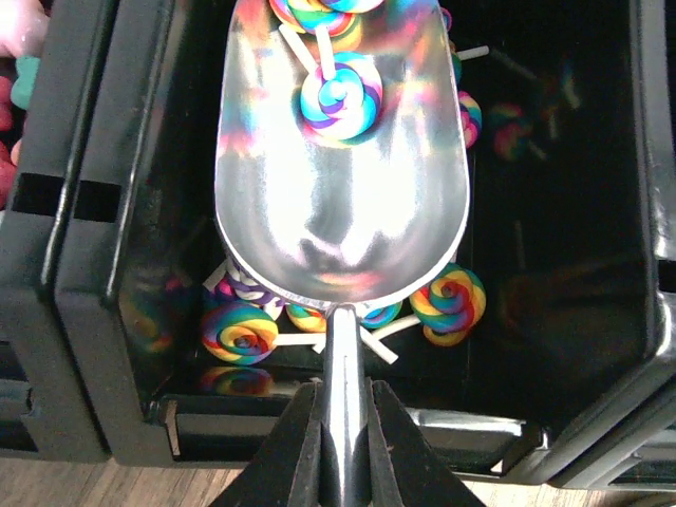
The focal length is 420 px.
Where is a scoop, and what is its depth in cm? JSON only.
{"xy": [343, 227], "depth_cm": 10.4}
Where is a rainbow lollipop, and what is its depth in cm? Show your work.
Location: (449, 306)
Opposite edges: (424, 328), (479, 282)
Apparent size = √((479 - 424)² + (328 - 282)²) = 72 px
True size ≈ 2.5 cm
Distance from the camera = focal length · true size / apparent size = 420 · 2.5 / 72 = 14.6 cm
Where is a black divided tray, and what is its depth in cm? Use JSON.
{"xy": [48, 423], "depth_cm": 9.6}
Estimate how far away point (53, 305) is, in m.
0.072
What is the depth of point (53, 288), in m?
0.071
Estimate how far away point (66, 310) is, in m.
0.073
